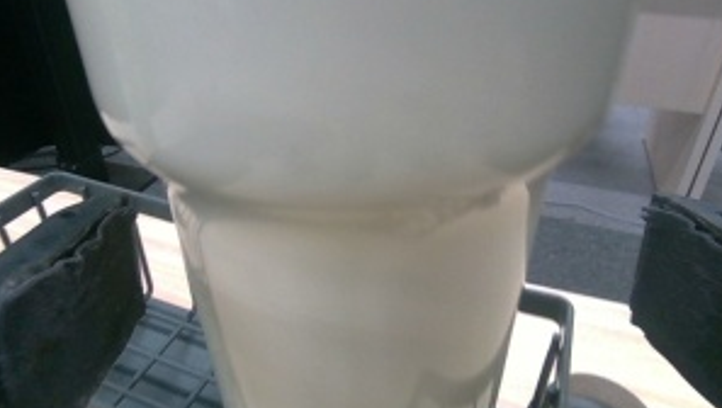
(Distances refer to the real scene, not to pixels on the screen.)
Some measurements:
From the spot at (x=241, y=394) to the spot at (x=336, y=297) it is 0.05 m.
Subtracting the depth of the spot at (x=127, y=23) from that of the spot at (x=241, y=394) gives 0.05 m.
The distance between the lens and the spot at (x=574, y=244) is 1.45 m.
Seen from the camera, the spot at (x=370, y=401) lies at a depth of 0.10 m.
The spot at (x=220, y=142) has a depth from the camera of 0.07 m.
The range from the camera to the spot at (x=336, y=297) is 0.09 m.
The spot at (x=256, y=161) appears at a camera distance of 0.07 m.
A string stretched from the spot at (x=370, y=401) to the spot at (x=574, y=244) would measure 1.47 m.
